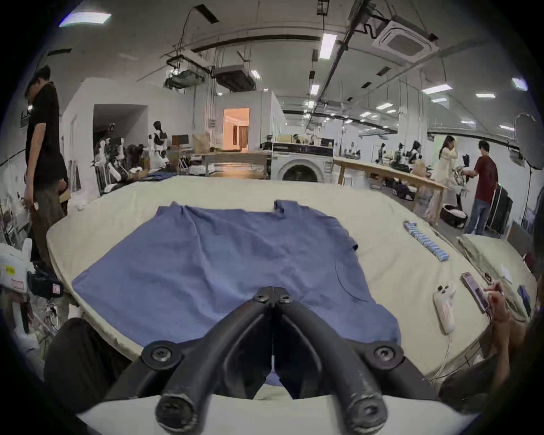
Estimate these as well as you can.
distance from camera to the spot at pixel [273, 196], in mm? 755 mm from the camera.
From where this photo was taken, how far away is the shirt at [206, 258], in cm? It's about 31.8 cm away.
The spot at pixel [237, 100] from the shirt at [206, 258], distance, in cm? It comes to 697.7 cm.
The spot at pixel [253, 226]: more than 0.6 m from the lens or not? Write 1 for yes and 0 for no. 0
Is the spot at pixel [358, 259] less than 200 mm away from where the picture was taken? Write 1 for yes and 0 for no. 0
